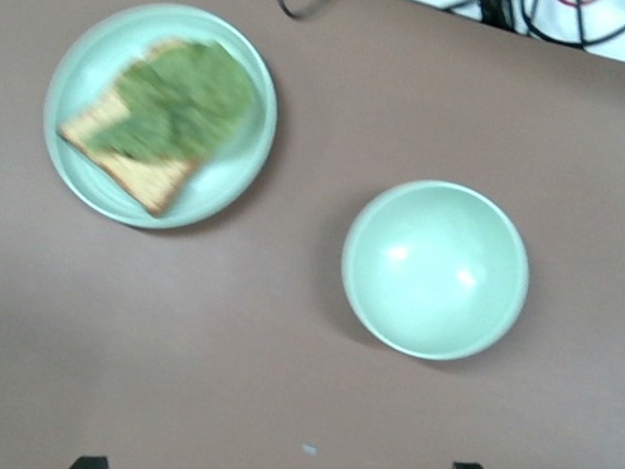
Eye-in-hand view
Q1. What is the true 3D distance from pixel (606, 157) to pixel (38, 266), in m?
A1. 0.506 m

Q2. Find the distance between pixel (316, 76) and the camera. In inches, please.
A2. 20.9 in

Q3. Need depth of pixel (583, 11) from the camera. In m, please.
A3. 0.537 m

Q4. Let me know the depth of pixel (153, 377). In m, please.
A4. 0.487 m

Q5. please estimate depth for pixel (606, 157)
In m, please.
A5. 0.500 m

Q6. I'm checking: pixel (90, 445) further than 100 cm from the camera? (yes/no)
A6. no

